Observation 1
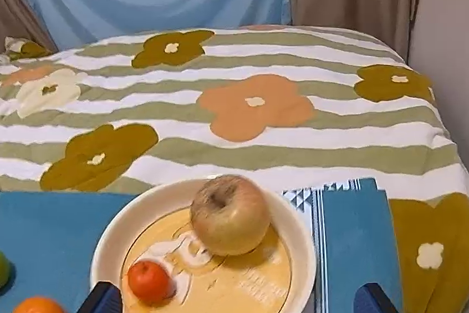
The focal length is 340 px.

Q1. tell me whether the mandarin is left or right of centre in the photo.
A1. left

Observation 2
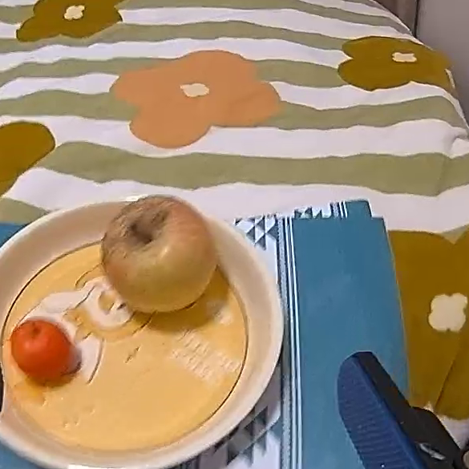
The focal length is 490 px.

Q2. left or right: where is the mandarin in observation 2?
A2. left

